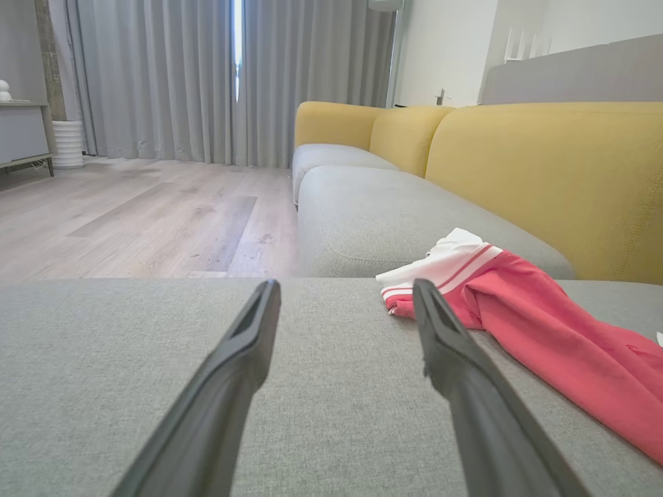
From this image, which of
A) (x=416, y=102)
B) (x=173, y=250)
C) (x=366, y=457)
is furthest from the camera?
(x=416, y=102)

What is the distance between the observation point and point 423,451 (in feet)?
0.654

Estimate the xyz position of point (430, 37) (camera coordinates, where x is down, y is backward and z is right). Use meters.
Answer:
(-1.497, -2.403, 0.705)

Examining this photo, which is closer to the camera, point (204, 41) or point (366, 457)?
point (366, 457)

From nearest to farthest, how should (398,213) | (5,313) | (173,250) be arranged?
(5,313)
(398,213)
(173,250)

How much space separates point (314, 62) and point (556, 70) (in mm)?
2512

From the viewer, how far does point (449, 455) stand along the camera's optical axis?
0.646 ft

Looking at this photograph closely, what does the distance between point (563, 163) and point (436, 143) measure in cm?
81.1

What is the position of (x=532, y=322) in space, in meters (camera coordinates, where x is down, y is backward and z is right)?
(0.063, -0.279, 0.173)

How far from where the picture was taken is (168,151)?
341.0 centimetres

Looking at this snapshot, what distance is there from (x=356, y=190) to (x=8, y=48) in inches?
115.17

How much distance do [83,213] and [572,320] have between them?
81.27 inches

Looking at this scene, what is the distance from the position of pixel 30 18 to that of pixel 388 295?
11.831 ft

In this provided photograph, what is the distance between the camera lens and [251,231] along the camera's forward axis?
5.466ft

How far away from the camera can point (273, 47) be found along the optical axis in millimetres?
3209

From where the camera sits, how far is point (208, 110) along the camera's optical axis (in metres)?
3.319

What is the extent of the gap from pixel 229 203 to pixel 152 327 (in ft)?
6.221

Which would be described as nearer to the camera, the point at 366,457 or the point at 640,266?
the point at 366,457

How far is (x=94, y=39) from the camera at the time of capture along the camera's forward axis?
3010mm

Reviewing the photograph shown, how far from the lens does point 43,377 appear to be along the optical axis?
0.241 m

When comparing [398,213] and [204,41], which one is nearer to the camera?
[398,213]

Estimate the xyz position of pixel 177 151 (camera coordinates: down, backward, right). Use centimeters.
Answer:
(-95.4, -340.9, -151.4)

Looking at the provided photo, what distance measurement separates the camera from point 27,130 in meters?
2.117
